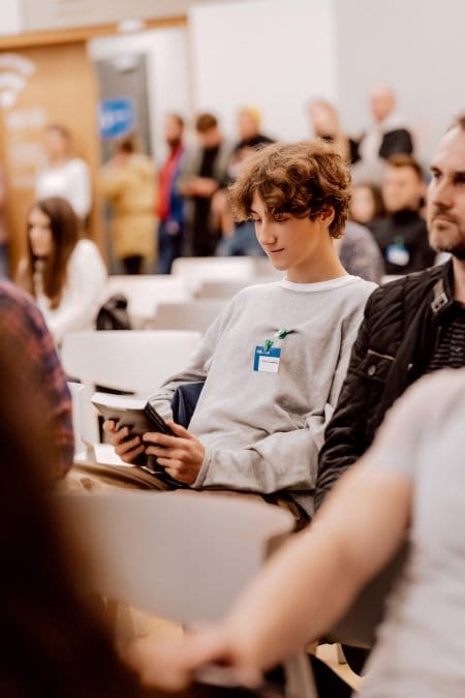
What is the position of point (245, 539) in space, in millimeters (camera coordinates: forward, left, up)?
(1393, -17, -248)

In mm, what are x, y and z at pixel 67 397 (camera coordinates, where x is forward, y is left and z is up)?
(1960, 302, -89)

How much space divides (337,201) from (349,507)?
1.40 meters

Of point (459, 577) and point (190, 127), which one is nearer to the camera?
point (459, 577)

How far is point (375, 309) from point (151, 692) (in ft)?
4.42

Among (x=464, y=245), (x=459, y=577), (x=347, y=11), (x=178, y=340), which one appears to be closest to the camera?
(x=459, y=577)

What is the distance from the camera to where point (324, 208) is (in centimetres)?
248

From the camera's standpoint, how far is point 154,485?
246cm

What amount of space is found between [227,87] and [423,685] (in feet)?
28.0

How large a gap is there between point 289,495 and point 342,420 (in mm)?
337

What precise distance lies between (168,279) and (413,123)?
385 centimetres

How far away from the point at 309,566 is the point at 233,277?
454 cm

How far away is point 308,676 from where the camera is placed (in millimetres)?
1451

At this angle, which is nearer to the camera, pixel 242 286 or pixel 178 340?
pixel 178 340

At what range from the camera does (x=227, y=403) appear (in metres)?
2.44

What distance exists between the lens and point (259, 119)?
905cm

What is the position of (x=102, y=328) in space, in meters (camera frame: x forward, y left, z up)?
(4.25, 0.52, 0.08)

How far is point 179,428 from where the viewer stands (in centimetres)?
230

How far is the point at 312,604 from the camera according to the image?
1.19 metres

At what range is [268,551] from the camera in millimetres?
1509

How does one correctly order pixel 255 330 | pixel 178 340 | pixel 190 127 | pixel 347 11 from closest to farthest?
pixel 255 330 → pixel 178 340 → pixel 347 11 → pixel 190 127

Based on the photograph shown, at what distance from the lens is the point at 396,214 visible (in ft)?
19.9

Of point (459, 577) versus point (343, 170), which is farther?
point (343, 170)
